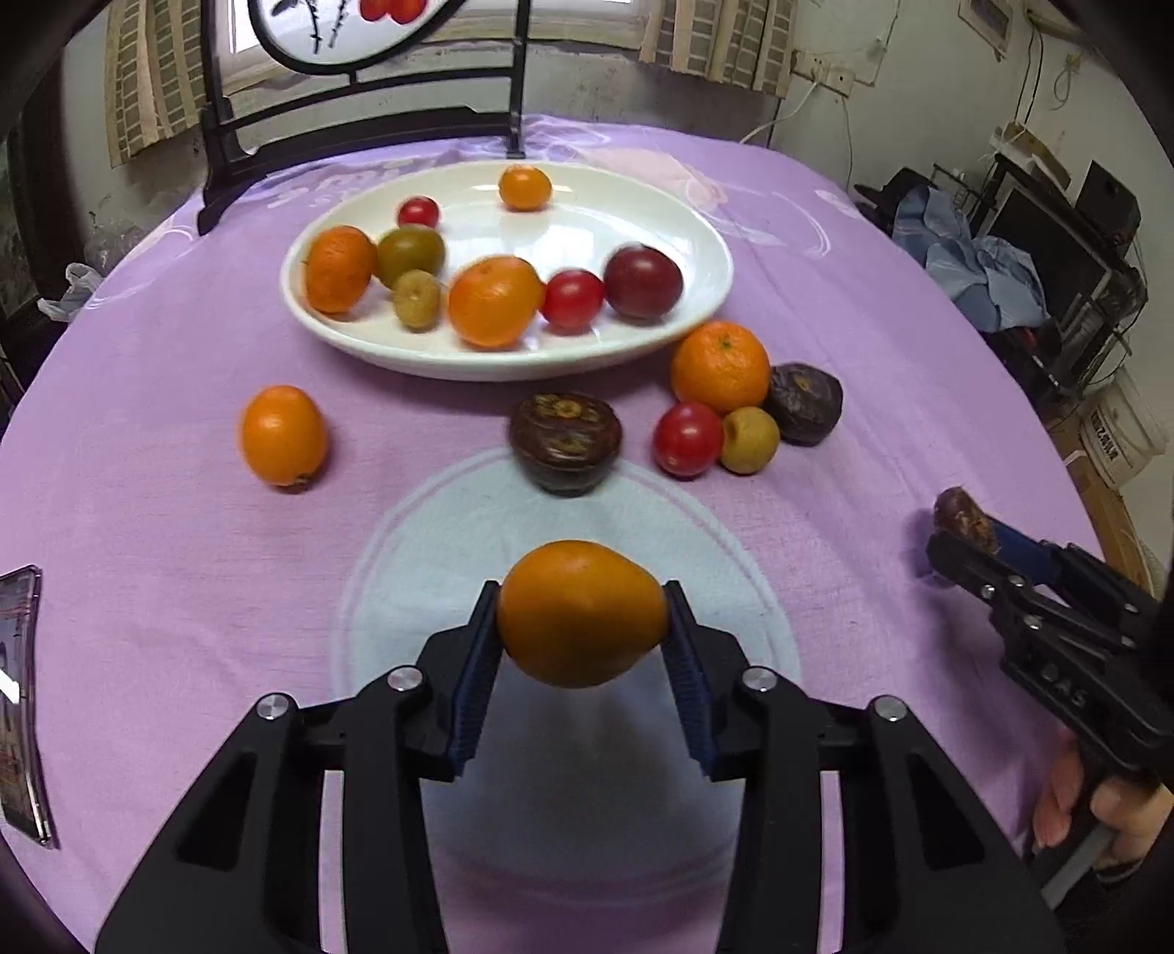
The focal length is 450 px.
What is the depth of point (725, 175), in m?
0.38
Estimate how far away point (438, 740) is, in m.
0.07
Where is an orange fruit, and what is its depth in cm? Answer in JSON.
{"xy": [582, 613], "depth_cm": 9.6}
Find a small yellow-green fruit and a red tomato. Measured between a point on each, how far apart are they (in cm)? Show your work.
Small yellow-green fruit: pixel (749, 441), depth ≈ 16.6 cm
Red tomato: pixel (688, 439), depth ≈ 16.2 cm
Difference in the image plane ≈ 2.6 cm
Depth difference = 16.6 - 16.2 = 0.4 cm
Distance = sqrt(difference in the image plane^2 + depth difference^2) = sqrt(2.6^2 + 0.4^2) = 2.6 cm
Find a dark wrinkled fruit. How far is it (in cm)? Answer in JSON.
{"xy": [804, 404], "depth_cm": 18.4}
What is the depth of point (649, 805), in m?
0.11
